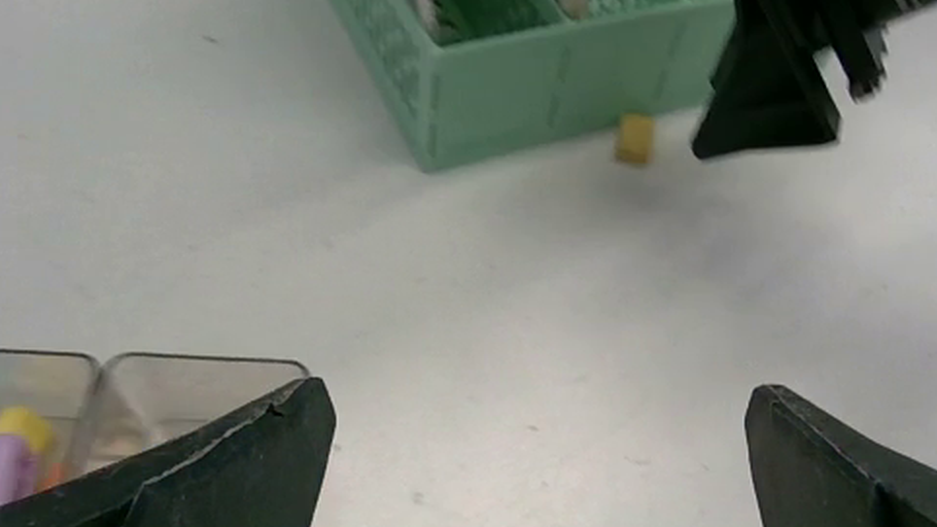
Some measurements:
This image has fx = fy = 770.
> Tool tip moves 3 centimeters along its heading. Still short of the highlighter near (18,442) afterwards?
Yes
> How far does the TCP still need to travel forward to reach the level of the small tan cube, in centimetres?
31.5
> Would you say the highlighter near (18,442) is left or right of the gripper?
left
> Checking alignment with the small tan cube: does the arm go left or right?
right
